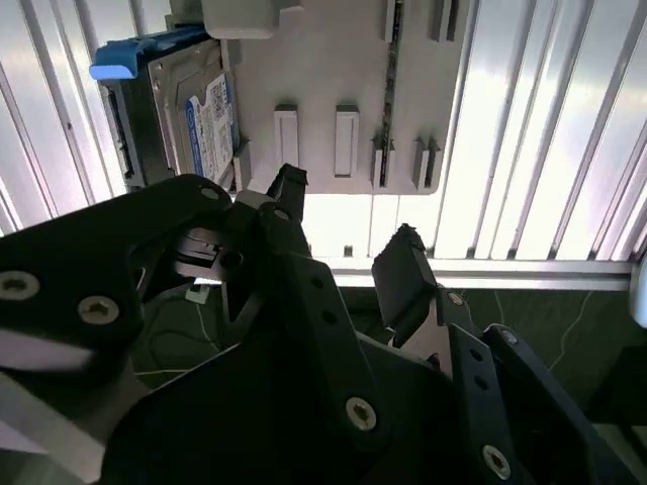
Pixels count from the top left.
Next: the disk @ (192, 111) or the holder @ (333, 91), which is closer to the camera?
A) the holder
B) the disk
B
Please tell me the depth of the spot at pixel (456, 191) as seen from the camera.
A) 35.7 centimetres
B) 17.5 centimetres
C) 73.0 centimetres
A
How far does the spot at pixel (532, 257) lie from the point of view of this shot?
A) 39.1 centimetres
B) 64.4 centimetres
A
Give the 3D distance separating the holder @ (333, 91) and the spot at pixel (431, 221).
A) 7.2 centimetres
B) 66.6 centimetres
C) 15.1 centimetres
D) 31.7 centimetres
C
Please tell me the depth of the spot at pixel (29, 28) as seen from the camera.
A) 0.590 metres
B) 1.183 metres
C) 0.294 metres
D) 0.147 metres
C
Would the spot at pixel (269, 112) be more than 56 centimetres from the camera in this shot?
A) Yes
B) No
B
